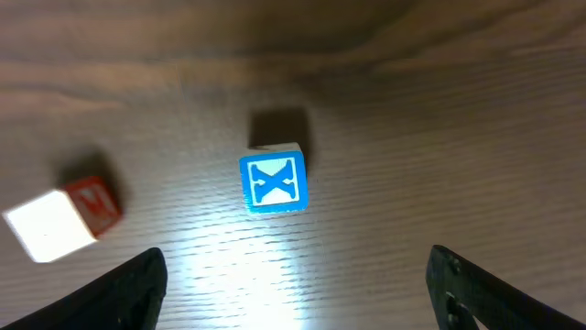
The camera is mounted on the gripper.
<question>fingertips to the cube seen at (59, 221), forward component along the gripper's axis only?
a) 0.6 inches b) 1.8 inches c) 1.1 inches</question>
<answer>b</answer>
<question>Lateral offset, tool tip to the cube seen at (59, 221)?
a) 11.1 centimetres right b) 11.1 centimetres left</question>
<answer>b</answer>
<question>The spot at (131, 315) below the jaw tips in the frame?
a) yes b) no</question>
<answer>a</answer>
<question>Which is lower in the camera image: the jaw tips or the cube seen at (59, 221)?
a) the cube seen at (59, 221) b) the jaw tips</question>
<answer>b</answer>
